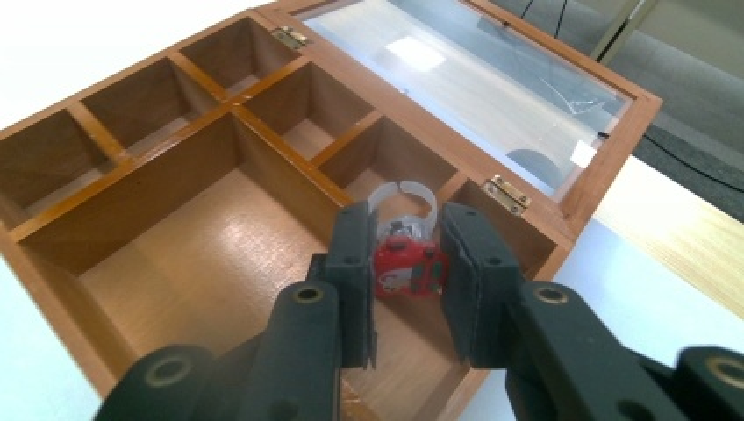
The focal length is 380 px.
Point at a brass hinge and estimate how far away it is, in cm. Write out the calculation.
Position in the image: (504, 193)
Endpoints: (488, 181), (525, 209)
Size in the image = √((525 - 488)² + (209 - 181)²) = 46 px
Physical size ≈ 2.5 cm
Distance from the camera = focal length × physical size / size in the image = 380 × 2.5 / 46 = 20.7 cm
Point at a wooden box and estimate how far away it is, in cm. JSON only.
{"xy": [181, 176], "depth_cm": 22.3}
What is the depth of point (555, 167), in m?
0.244
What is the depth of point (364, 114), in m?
0.242
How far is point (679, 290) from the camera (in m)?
0.245
